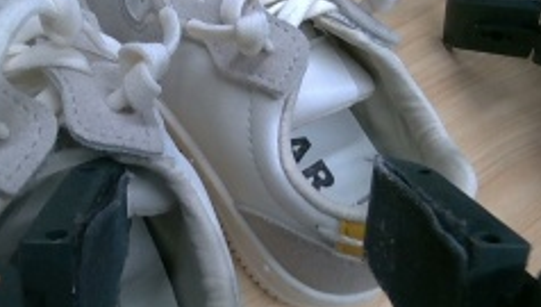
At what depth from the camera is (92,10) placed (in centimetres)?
15.1

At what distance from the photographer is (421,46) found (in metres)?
0.25

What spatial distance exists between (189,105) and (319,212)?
0.04 meters

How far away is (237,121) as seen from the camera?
0.414 ft

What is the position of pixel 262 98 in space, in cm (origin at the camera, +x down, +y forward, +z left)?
(-1.4, 12.4, 0.2)

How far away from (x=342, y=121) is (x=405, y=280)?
90mm

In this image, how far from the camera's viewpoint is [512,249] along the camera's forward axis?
0.07m

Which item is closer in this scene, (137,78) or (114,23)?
(137,78)

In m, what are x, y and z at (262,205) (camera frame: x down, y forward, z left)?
(0.014, 0.130, 0.003)

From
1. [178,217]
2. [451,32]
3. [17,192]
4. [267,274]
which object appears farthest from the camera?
[451,32]

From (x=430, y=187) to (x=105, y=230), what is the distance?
55 millimetres

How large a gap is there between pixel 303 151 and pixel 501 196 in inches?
4.44

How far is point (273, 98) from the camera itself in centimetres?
12.4

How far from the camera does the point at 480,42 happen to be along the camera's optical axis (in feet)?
0.77

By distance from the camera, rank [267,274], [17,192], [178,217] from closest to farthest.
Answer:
[17,192] → [178,217] → [267,274]

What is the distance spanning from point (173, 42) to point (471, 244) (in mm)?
86

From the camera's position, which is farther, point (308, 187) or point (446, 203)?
point (308, 187)

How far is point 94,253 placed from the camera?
0.07 m

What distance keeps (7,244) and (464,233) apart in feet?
0.23

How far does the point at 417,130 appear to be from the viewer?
0.16 meters

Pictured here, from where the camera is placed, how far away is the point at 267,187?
12.7 centimetres

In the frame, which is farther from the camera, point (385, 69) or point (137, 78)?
point (385, 69)

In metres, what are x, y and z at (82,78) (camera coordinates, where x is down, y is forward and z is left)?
(-0.015, 0.094, 0.037)
